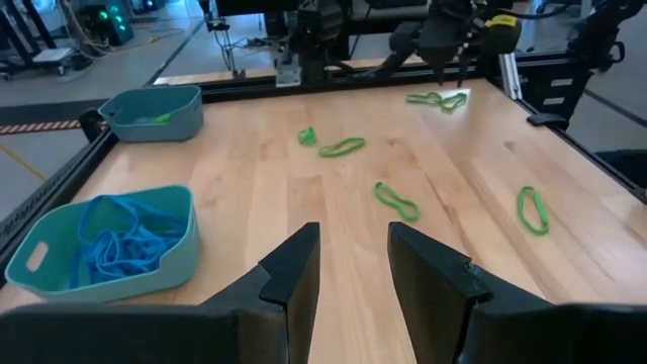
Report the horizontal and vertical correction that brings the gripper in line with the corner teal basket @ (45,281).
Left by 27.8 centimetres and down by 13.7 centimetres.
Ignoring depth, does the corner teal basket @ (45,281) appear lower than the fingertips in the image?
Yes.
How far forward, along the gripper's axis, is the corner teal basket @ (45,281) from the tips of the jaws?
Roughly 16.2 centimetres.
